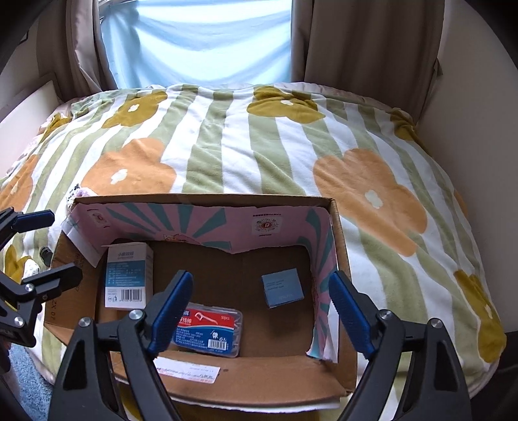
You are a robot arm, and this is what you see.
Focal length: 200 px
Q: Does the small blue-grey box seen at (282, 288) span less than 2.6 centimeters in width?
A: no
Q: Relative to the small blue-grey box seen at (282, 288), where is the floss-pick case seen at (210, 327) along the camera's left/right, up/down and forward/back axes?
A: left by 7.3 centimeters, down by 4.3 centimeters, back by 0.9 centimeters
